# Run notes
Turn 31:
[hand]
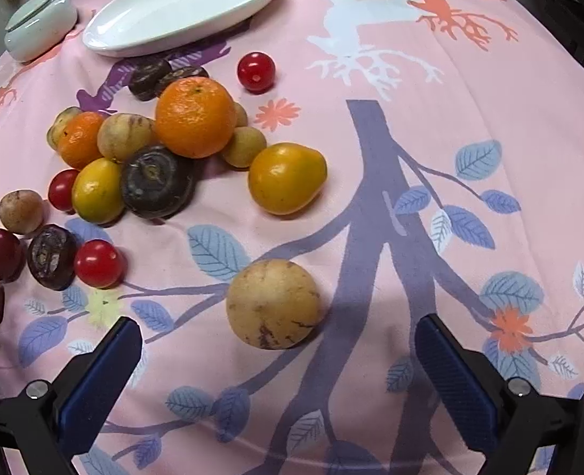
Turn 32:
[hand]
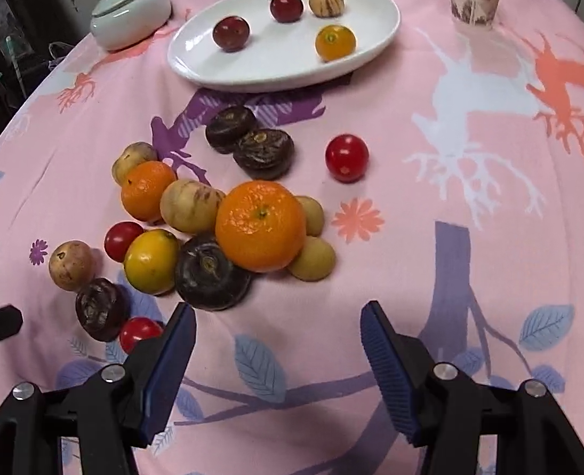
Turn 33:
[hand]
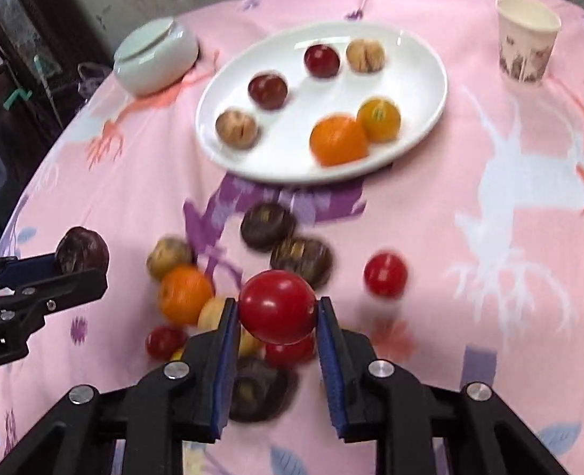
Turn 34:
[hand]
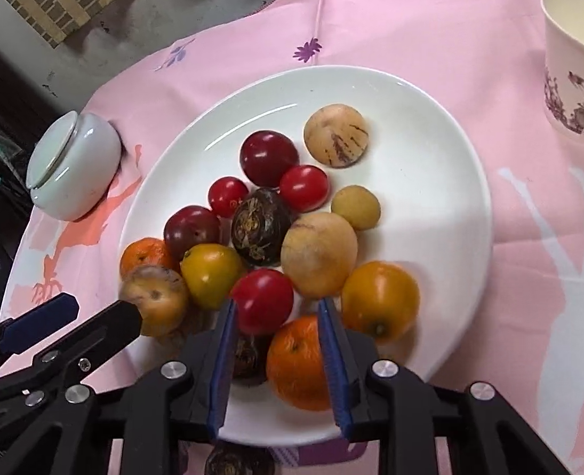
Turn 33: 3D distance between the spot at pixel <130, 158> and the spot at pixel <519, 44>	0.455 m
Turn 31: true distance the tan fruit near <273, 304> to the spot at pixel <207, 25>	0.253 m
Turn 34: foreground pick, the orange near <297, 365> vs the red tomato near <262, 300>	the orange
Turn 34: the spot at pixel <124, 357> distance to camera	0.226 m
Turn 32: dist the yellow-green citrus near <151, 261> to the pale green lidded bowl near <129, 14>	0.417 m
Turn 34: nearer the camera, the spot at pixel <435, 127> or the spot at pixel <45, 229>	the spot at pixel <435, 127>
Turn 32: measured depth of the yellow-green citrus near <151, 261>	0.184 m
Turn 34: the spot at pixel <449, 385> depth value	0.143 m
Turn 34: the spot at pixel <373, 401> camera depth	0.070 m
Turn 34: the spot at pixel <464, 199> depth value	0.155 m
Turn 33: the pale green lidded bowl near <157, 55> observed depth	0.384 m
